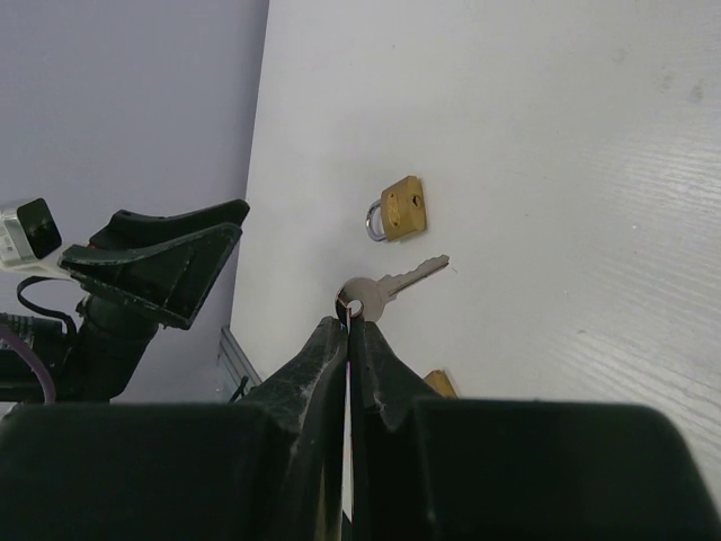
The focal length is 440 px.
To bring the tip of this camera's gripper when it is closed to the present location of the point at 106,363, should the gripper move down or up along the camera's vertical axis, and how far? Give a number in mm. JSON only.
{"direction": "down", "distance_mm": 62}

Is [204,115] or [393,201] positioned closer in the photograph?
[393,201]

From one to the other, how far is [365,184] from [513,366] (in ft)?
0.76

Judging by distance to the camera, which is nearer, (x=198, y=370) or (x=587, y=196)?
(x=587, y=196)

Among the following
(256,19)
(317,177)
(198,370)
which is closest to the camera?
(317,177)

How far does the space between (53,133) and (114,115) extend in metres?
0.08

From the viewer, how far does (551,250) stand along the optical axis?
0.894 ft

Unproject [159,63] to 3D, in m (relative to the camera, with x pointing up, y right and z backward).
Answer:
(0.302, -0.295, -0.652)

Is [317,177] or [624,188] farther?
[317,177]

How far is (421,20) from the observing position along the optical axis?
37.2cm

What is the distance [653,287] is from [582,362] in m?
0.06

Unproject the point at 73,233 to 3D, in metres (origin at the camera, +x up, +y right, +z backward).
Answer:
(0.051, -0.437, -0.675)

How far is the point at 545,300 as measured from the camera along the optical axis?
275 millimetres

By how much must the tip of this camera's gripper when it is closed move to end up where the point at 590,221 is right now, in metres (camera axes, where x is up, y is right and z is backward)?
(0.045, 0.136, -0.102)

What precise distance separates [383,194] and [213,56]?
464 mm

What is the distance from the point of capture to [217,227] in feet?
1.07

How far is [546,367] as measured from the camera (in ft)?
0.90

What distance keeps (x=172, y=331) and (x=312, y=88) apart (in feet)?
1.70

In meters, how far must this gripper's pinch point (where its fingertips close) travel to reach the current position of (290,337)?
0.46

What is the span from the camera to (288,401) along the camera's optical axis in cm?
7.4

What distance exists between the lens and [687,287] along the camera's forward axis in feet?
0.69

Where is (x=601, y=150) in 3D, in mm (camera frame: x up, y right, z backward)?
(66, 137, -247)

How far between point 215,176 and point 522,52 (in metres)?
0.58

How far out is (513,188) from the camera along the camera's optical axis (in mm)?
296

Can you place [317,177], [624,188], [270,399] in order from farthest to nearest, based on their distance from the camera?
[317,177] > [624,188] > [270,399]

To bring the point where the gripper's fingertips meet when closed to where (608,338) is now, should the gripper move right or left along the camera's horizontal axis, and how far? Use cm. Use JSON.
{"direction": "right", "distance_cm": 14.1}

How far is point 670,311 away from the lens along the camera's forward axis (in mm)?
218
